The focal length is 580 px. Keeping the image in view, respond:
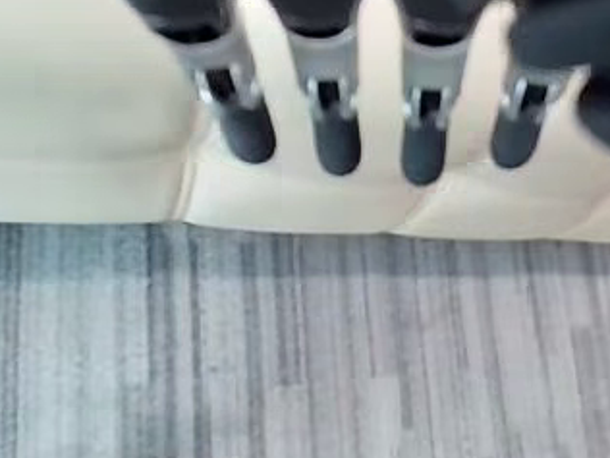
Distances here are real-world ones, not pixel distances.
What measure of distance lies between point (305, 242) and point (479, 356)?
237 millimetres

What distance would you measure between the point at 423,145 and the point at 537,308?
55.0 cm

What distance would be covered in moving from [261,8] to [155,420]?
16.77 inches

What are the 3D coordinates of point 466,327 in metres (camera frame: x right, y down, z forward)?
(0.184, 0.113, 0.640)

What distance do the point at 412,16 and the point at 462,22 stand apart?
0.046 feet

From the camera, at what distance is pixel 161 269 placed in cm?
60.7

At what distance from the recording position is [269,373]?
584 millimetres

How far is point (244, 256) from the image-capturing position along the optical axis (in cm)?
61.6

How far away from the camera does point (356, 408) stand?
1.924ft

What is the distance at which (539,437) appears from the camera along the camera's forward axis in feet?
2.05

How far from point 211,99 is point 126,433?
477mm

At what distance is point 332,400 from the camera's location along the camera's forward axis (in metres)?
0.58

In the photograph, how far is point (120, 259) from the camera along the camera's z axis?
0.61 meters

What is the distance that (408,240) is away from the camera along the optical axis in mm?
653

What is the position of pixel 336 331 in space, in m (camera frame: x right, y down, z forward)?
(0.033, 0.108, 0.607)

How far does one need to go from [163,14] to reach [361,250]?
53.4 centimetres

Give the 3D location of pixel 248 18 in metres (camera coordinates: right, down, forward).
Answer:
(-0.022, -0.088, 0.262)

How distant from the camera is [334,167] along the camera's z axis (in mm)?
210
